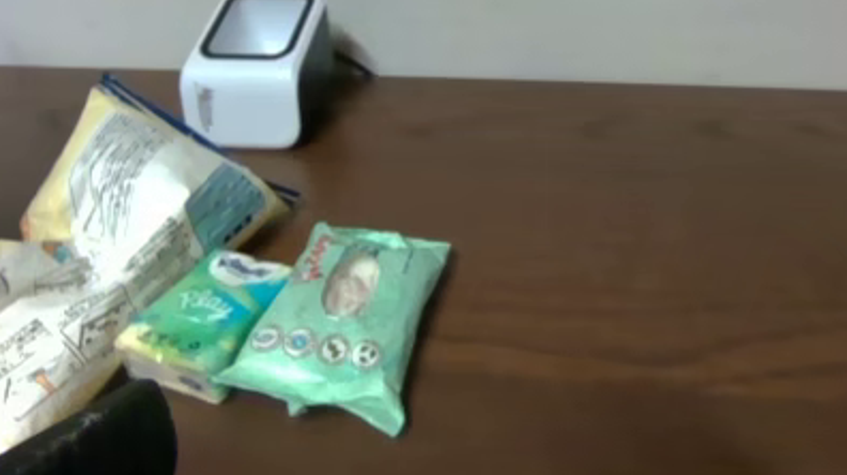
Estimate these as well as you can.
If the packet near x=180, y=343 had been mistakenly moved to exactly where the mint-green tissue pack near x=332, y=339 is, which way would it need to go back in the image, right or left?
left

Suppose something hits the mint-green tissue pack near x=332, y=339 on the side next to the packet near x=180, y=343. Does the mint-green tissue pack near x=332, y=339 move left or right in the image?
right

